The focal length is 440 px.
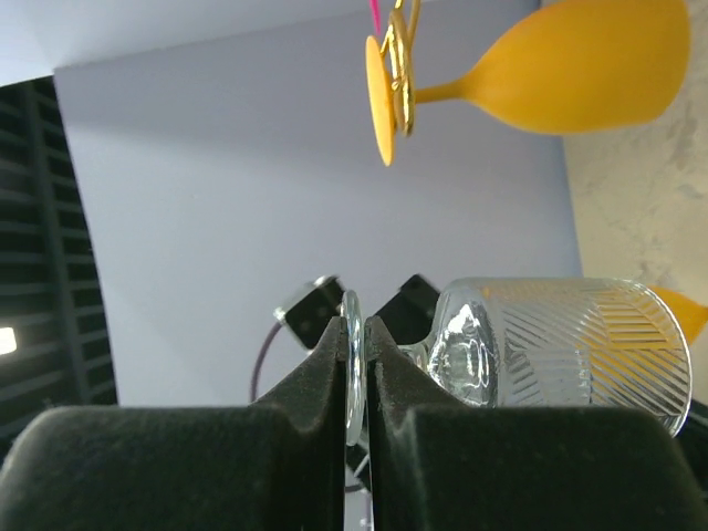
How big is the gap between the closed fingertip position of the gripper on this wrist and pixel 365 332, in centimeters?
2.6

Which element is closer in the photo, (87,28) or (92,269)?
(87,28)

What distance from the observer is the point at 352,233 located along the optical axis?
84.1 centimetres

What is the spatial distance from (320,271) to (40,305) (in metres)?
2.032

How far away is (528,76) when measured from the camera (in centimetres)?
24.1

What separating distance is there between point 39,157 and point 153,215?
2.048m

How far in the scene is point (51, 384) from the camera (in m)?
2.145

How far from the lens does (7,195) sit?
82.08 inches

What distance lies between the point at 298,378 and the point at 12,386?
2.472 metres

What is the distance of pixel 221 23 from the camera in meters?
0.790

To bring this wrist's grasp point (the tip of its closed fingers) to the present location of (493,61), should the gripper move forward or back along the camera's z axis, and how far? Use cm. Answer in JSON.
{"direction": "forward", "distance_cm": 10.0}

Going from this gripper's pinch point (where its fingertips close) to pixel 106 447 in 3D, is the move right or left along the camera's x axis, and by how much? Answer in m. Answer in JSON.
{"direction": "left", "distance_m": 0.018}

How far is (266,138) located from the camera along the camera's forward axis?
0.840 meters

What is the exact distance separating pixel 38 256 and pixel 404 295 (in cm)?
252.7

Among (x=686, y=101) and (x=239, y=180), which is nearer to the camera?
(x=686, y=101)

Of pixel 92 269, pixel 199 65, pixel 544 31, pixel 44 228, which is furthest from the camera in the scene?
pixel 92 269

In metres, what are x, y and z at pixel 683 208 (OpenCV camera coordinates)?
(0.374, -0.073, 0.497)

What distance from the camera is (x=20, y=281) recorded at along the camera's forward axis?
207.8 cm

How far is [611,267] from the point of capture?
2.207 ft

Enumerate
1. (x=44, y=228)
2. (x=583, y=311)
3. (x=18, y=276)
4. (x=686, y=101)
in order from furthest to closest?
(x=44, y=228) > (x=18, y=276) > (x=686, y=101) > (x=583, y=311)

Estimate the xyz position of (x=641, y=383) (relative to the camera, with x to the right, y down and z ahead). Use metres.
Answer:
(0.083, 0.033, 0.127)

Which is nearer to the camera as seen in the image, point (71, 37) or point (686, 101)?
point (686, 101)

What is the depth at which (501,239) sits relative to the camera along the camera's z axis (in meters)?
0.828

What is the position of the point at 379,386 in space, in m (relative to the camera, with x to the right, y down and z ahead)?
(0.004, 0.023, 0.086)

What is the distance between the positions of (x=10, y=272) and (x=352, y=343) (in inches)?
99.81

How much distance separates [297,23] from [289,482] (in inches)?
36.86

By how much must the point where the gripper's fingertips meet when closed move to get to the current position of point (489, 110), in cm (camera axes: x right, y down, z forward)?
(8.0, -11.5, 11.6)
